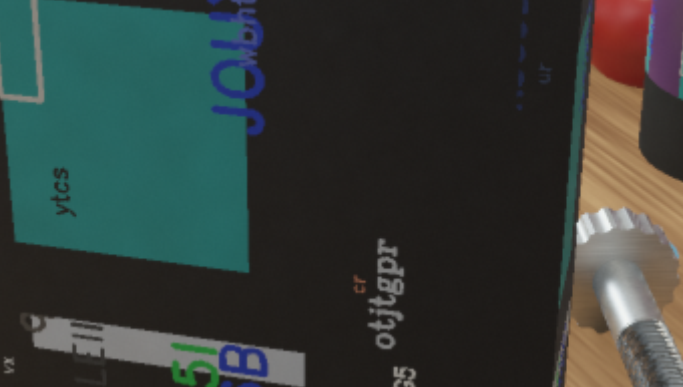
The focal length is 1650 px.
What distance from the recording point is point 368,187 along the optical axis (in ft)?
1.480

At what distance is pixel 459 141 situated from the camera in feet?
1.439

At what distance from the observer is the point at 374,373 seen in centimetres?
48.0

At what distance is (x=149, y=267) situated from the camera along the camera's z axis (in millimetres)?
480

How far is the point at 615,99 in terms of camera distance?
83.8 cm

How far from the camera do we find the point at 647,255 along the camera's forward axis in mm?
634

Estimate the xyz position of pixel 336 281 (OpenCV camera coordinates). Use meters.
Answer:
(-0.001, 0.025, 0.468)

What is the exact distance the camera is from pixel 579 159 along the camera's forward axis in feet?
1.565

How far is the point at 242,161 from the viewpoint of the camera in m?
0.456

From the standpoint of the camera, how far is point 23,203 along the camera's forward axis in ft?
1.575

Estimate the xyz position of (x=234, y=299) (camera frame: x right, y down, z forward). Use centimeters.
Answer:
(-3.1, 3.1, 47.9)
